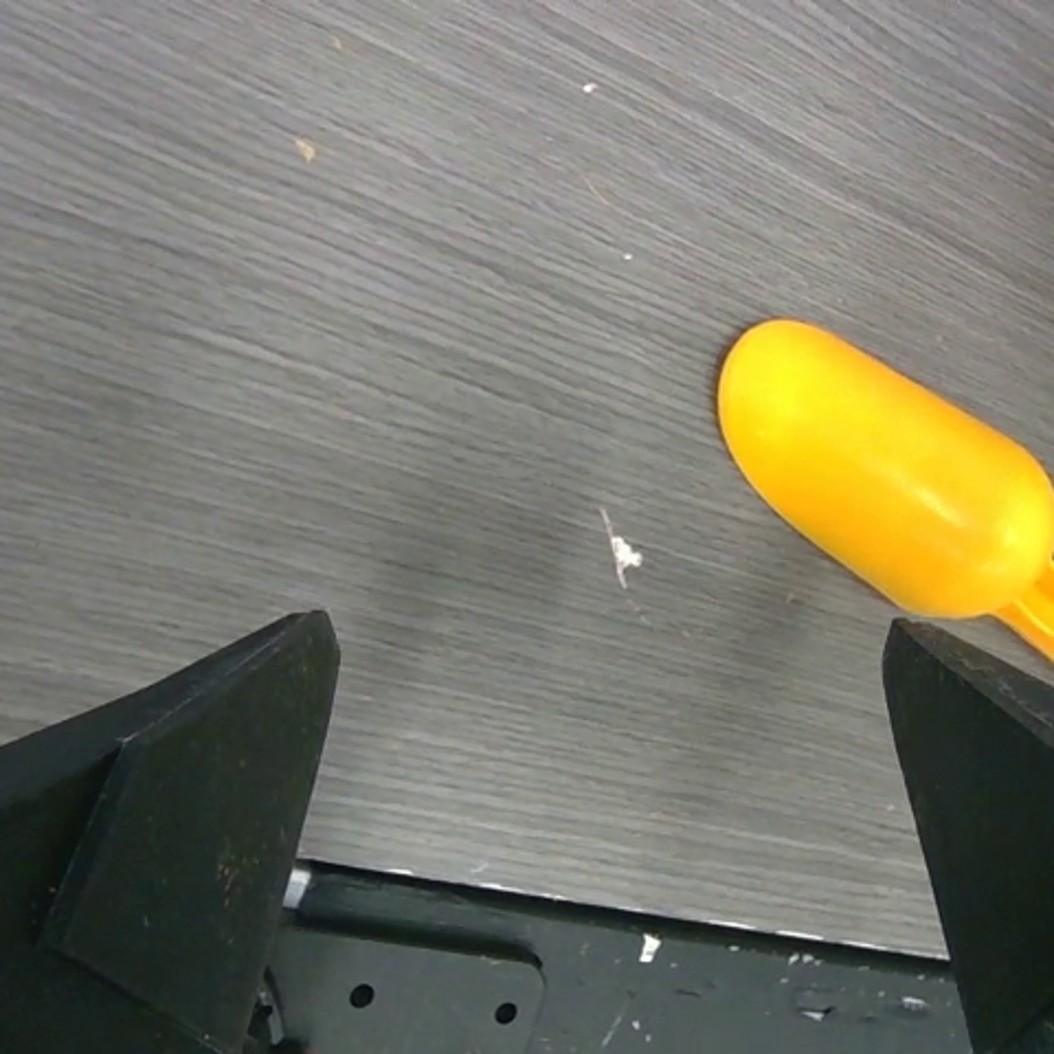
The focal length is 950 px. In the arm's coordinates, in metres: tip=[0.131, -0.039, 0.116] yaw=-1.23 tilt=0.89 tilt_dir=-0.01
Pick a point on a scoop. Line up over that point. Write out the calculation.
Scoop: at (916, 495)
Going straight down, the gripper lands at: (444, 578)
Error right in the picture ~ 0.124 m
Error up in the picture ~ 0.022 m
Picture right, in the arm's axes = (cos(yaw), sin(yaw)) = (cos(-1.23), sin(-1.23)) = (0.334, -0.942)
Picture up, in the arm's axes = (-sin(yaw), cos(yaw)) = (0.942, 0.334)
Move = error right * picture right + error up * picture up = 0.124 * (0.334, -0.942) + 0.022 * (0.942, 0.334) = (0.062, -0.109) m
New position = tip + move = (0.131, -0.039) + (0.062, -0.109) = (0.193, -0.148) m
Distance to move = sqrt(0.062**2 + (-0.109)**2) = 0.125 m
Lined up already (within 0.02 m)? 0.125 >= 0.02, so no
